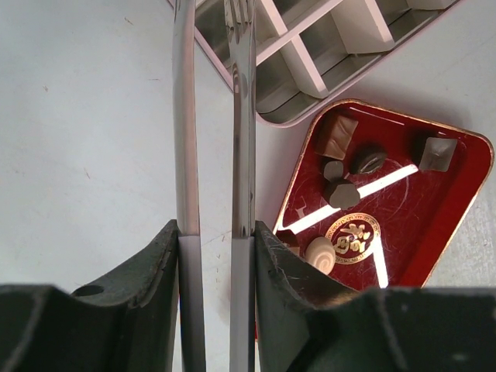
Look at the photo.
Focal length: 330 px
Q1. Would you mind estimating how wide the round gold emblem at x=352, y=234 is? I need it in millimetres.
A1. 46 mm or so.

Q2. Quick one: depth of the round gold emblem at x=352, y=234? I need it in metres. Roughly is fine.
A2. About 0.31 m.

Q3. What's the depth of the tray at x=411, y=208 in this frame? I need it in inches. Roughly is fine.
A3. The depth is 12 in.

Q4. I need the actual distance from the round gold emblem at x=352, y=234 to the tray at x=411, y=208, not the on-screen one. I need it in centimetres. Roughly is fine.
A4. 6 cm

